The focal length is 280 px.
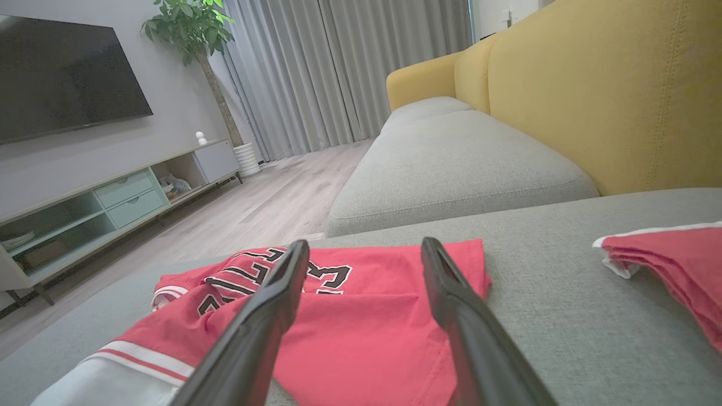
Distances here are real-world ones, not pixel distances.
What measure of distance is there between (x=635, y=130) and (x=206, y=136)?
3.40 metres

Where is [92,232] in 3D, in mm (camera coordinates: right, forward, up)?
(-1789, 1795, -49)

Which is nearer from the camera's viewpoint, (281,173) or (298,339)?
(298,339)

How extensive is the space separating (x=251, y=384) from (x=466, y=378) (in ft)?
0.17

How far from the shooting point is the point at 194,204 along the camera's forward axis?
2660 millimetres

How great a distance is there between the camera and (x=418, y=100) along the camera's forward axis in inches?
99.19

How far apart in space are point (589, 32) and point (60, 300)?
241.1 centimetres

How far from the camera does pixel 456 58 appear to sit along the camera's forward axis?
2.29 metres

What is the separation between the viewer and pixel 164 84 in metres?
2.58

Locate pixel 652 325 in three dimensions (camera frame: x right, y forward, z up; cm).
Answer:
(20.7, 18.8, -7.1)

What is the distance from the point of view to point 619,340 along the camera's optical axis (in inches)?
7.29

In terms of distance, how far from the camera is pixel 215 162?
8.561ft

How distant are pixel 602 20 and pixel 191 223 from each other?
2399 mm

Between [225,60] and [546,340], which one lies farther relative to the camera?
[225,60]

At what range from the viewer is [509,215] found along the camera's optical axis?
0.38m

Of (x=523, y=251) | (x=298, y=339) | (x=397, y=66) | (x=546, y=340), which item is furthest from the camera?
(x=397, y=66)

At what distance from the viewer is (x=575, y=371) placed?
17.4cm
